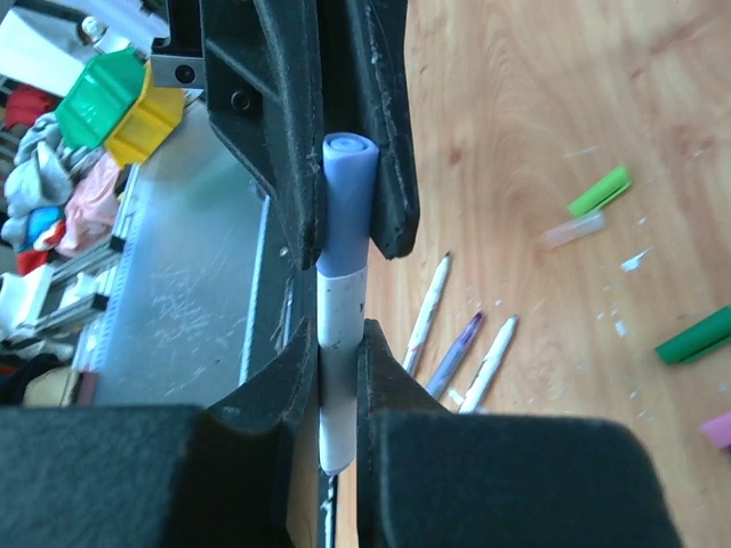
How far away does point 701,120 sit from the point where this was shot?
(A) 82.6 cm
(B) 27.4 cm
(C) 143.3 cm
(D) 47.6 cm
B
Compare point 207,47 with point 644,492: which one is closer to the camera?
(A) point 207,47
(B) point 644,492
B
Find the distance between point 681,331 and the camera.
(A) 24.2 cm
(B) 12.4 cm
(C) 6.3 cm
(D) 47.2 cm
A
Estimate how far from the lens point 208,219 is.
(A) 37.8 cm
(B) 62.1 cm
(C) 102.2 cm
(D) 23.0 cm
B
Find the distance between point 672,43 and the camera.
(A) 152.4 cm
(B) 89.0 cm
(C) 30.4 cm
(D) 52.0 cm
C
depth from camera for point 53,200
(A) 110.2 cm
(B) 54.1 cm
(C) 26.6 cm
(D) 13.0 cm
A
